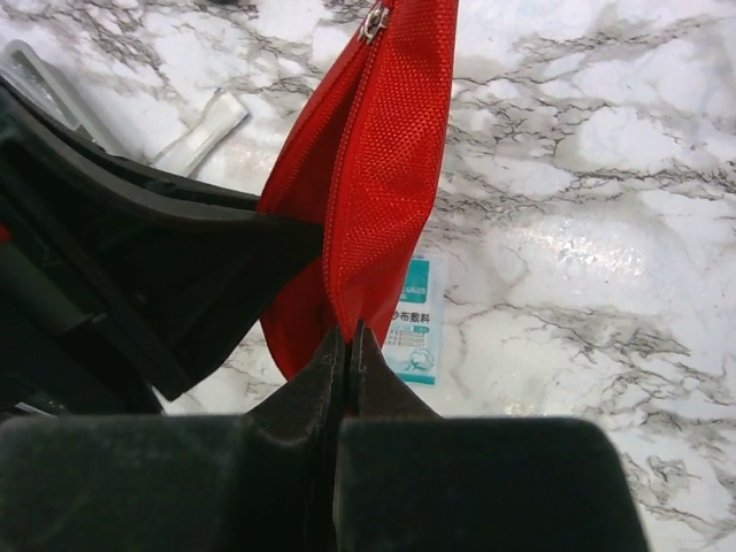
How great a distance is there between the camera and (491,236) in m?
0.328

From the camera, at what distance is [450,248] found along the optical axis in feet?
1.094

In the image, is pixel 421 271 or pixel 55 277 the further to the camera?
pixel 421 271

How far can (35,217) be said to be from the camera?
0.096 metres

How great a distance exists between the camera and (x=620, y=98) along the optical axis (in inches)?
12.21

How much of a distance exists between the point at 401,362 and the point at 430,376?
0.077ft

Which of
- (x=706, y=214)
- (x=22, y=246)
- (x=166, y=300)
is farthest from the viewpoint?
(x=706, y=214)

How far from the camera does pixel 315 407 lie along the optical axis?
0.083 m

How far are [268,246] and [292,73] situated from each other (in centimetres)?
23.9

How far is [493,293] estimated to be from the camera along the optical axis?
0.330m

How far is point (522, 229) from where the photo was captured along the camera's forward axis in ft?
1.065

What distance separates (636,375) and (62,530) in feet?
1.179

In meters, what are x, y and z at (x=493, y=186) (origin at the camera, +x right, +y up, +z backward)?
(0.089, 0.066, -0.326)

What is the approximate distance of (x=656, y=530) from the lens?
32.0 cm

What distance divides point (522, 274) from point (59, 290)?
286mm

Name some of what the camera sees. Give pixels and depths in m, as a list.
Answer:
- packet (415,320): 0.333 m

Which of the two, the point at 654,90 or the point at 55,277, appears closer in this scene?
the point at 55,277

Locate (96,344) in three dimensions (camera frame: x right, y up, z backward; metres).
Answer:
(-0.078, -0.019, -0.127)
